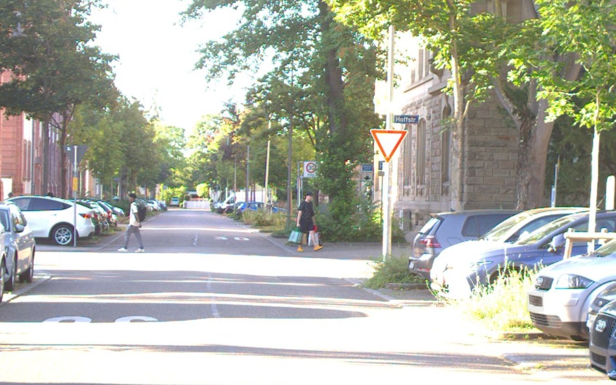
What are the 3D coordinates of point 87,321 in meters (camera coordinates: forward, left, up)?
(21.65, 2.78, -1.62)

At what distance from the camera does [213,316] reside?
2276 centimetres

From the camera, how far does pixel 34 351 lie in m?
17.6

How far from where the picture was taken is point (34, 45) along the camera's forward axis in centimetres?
6010

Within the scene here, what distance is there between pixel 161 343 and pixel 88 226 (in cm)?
3678

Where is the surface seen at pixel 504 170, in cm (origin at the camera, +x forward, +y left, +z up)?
(6238, -715, 78)

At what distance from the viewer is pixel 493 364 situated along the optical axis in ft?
56.5

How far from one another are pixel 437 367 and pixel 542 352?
2.04 m

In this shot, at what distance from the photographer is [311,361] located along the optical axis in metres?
16.8

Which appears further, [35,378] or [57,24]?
[57,24]

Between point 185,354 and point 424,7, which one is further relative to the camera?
point 424,7

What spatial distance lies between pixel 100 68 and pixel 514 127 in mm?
15424

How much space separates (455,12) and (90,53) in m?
40.3

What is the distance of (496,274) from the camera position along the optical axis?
24048mm

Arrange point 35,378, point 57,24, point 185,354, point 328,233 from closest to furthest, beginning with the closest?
point 35,378 < point 185,354 < point 328,233 < point 57,24

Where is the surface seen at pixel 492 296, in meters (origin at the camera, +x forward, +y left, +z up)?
(21.27, -2.30, -1.28)

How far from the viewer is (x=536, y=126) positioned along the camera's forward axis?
51264 millimetres

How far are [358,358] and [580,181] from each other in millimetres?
39406

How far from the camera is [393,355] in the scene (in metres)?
17.7

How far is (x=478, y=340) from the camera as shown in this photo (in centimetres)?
2015

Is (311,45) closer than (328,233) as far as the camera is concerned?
No

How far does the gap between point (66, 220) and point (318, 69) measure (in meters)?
13.3

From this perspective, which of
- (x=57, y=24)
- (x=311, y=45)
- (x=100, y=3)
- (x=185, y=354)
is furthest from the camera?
(x=100, y=3)
